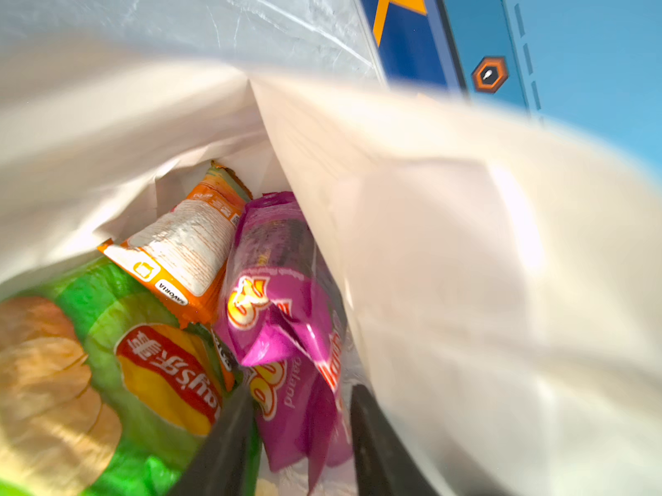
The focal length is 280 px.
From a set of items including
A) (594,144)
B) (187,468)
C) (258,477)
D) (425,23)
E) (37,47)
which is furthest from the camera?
(425,23)

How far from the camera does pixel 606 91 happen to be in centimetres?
35.3

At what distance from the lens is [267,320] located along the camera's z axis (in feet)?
0.40

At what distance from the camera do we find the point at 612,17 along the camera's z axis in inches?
12.74

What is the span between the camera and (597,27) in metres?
0.33

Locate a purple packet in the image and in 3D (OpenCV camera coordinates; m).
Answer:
(284,327), at (-0.021, 0.033, 0.122)

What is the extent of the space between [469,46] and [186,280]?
18.86 inches

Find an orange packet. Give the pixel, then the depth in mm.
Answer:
[186, 253], 142 mm

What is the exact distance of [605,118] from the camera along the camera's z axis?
1.196ft

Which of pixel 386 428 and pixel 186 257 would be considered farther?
pixel 186 257

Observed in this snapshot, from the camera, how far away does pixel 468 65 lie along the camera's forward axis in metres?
0.42

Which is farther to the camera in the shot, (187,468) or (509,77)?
(509,77)

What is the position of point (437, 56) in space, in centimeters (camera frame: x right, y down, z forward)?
(16.3, -27.8, 44.7)

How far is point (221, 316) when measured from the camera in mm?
130

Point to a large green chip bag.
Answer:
(43, 387)

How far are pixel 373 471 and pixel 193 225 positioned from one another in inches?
5.26

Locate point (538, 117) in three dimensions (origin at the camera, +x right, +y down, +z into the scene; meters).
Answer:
(0.277, -0.165, 0.404)

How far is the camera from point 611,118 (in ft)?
1.19

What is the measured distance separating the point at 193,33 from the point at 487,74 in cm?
39.0

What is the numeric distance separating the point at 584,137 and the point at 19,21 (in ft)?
1.96
